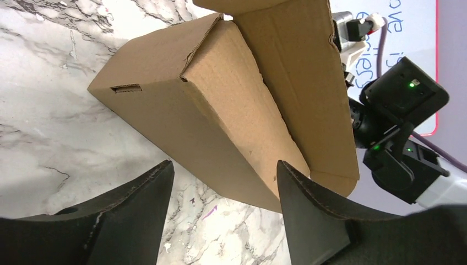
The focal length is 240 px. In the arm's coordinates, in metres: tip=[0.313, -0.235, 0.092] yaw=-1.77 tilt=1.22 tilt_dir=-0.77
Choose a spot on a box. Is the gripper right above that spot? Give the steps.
Box: pixel (179, 83)
Spot straight below the gripper: (145, 160)
Offset right in the image ~ -0.050 m (as if seen from straight overhead; perspective puts the point's pixel right of the landing spot)
Offset up in the image ~ 0.040 m
Image right, in the arm's axes = (cos(yaw), sin(yaw)) = (cos(-1.77), sin(-1.77)) = (-0.198, -0.980)
Image up, in the arm's axes = (-sin(yaw), cos(yaw)) = (0.980, -0.198)
Move = offset right * image right + offset up * image up = -0.050 * (-0.198, -0.980) + 0.040 * (0.980, -0.198) = (0.049, 0.041) m
New position = tip + move = (0.313, -0.235) + (0.049, 0.041) = (0.362, -0.194) m
Distance to move = sqrt(0.049**2 + 0.041**2) = 0.064 m
Lined up (within 0.02 m)? 0.064 >= 0.02, so no
